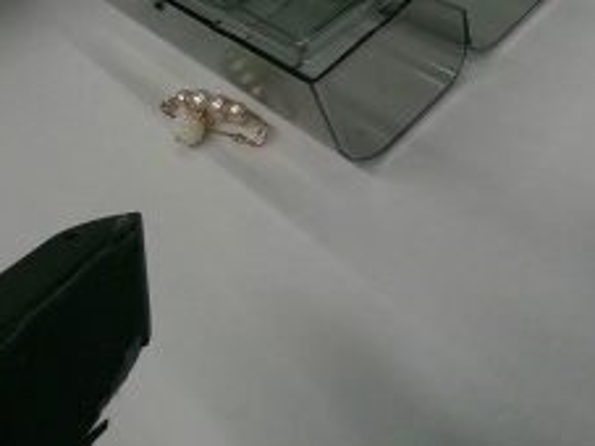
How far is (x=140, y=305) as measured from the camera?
8.8cm

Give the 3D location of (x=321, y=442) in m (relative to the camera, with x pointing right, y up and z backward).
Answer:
(0.006, -0.054, -0.145)

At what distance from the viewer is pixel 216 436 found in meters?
0.156

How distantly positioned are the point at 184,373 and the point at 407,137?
3.99 inches

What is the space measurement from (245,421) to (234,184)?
0.082 metres

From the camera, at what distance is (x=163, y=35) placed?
26.0 centimetres

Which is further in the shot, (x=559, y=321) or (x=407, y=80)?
(x=407, y=80)

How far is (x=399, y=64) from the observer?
169mm

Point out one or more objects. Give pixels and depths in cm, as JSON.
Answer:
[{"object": "small pearl-and-gold trinket", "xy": [213, 119], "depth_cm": 21.9}]

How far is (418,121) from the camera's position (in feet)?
0.628

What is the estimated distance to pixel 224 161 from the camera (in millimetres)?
212

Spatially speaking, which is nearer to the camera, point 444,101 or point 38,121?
point 444,101

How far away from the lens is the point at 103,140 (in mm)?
243

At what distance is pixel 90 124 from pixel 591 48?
0.661 ft

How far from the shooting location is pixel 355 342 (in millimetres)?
156

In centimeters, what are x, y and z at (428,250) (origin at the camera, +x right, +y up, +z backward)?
(3.8, -0.8, -16.4)

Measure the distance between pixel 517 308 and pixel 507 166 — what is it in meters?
0.047
